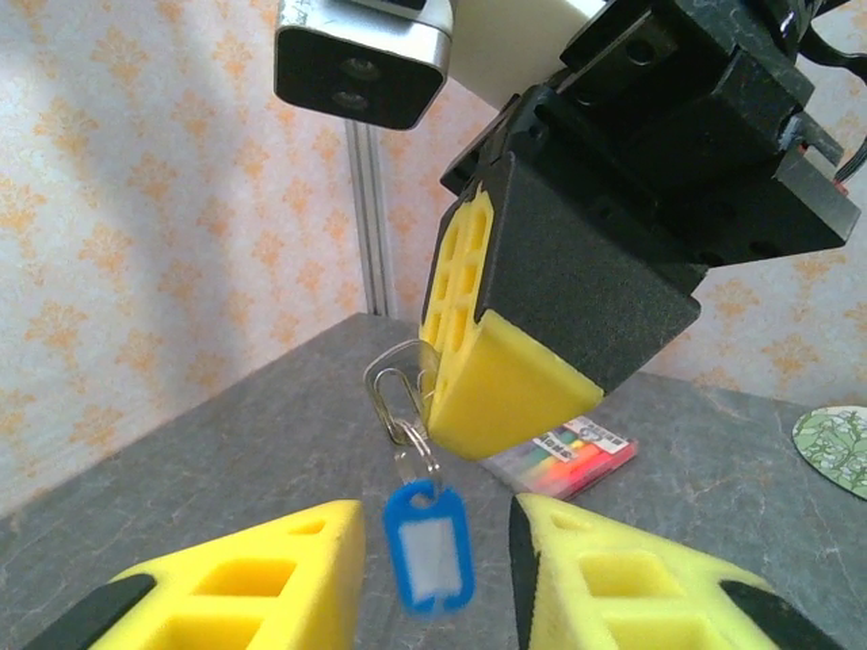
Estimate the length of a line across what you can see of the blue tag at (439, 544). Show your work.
Actual size ≈ 1.9 cm
Endpoints: (390, 553), (469, 540)
Size in pixels = √((469 - 390)² + (553 - 540)²) = 80 px
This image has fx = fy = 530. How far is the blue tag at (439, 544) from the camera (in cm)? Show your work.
Depth = focal length × actual size / size in pixels = 530 × 1.9 / 80 = 12.6 cm
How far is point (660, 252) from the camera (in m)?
0.129
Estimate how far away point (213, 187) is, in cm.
66.8
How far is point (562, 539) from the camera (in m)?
0.073
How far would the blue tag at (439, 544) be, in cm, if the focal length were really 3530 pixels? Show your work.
Depth = focal length × actual size / size in pixels = 3530 × 1.9 / 80 = 83.8 cm
